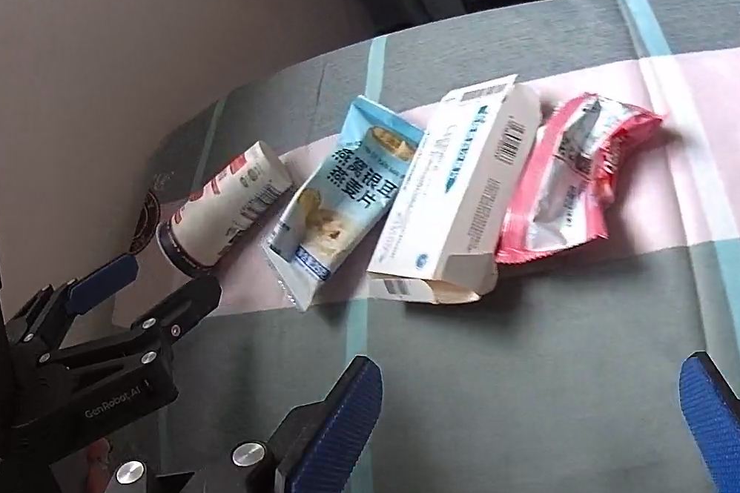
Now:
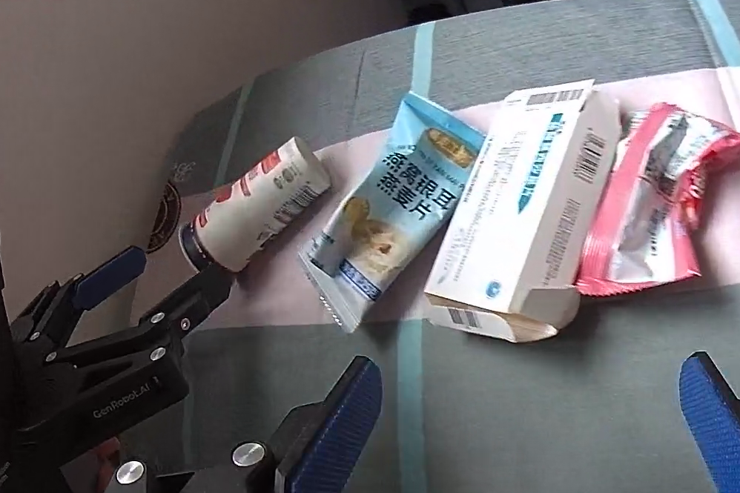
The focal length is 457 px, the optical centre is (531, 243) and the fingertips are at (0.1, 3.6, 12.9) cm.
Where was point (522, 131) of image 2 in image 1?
[453, 124]
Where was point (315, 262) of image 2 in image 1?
[273, 248]
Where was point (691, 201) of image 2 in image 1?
[606, 177]
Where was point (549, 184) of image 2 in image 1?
[471, 167]
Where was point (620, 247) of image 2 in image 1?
[535, 218]
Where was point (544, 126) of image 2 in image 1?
[471, 117]
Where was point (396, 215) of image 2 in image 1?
[344, 205]
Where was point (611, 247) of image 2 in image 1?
[527, 219]
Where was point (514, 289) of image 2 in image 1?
[438, 258]
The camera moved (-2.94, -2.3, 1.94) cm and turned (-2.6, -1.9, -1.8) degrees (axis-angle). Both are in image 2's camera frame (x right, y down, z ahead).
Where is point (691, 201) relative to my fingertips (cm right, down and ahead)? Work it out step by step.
Same point in image 1: (606, 177)
Lens distortion: too large to triangulate
Estimated depth ≈ 20.8 cm
Right of the camera ≈ 7.6 cm
Down from the camera ≈ -2.0 cm
From the fingertips = (right, down, depth) − fingertips = (7.6, -2.0, 20.8) − (0.1, 3.6, 12.9) = (7.5, -5.6, 7.9) cm
Would closing now pinch that exact spot? no
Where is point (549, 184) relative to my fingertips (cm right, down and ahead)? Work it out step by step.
Same point in image 1: (471, 167)
Lens distortion: small
Corrected for the turn = (471, 167) rotated by (2.6, 1.9, 1.8) degrees = (489, 144)
Shift in x = 489 − 549 = -60 px
Pixels from centre = 489 − 531 = -42 px
Depth = (focal length × move right − pixels from centre × move ahead) ÷ shift = (457 × (-2.94) − (-42) × 1.94) ÷ (-60) = (-1343.58 − (-81.48)) ÷ (-60) = -1262.1 ÷ (-60) = 21.0 cm
Right of the camera = (x − centre x) × depth ÷ focal length = (549 − 531) × 21.0 ÷ 457 = 0.8 cm
Down from the camera = (y − centre y) × depth ÷ focal length = (184 − 243) × 21.0 ÷ 457 = -2.7 cm
From the fingertips = (right, down, depth) − fingertips = (0.8, -2.7, 21.0) − (0.1, 3.6, 12.9) = (0.7, -6.3, 8.1) cm
Would closing now pinch that exact spot? no
